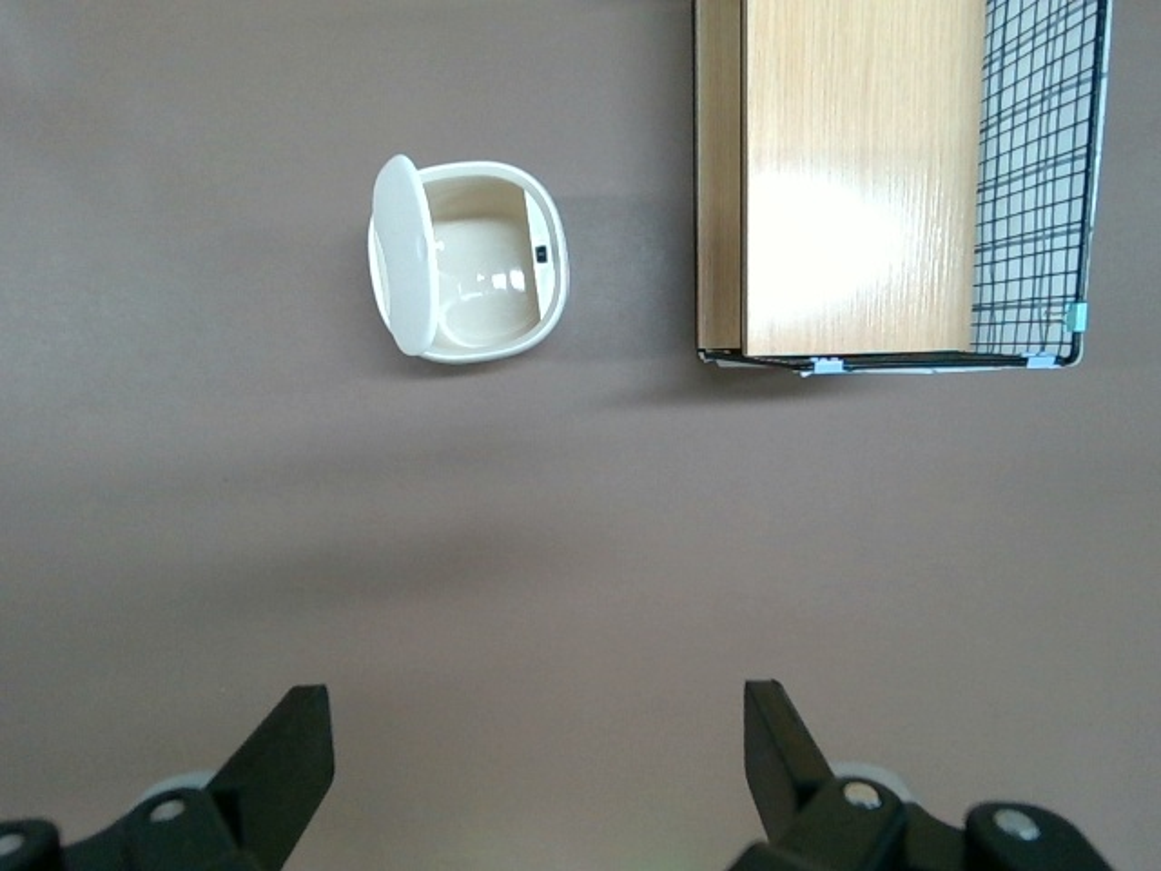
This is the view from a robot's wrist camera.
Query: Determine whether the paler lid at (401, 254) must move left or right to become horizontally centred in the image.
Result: right
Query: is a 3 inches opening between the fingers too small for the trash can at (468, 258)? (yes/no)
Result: Yes
